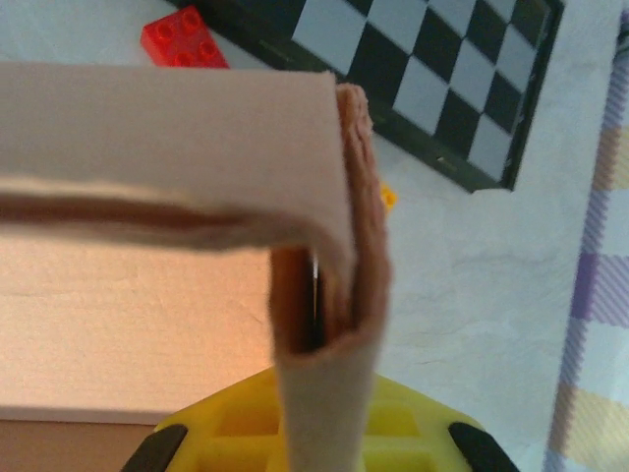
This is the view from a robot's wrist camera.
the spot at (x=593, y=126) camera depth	0.45 m.
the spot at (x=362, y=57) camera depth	0.24 m.
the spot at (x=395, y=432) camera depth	0.07 m.
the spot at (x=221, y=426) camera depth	0.07 m.
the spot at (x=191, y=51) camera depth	0.21 m.
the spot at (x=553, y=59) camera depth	0.41 m.
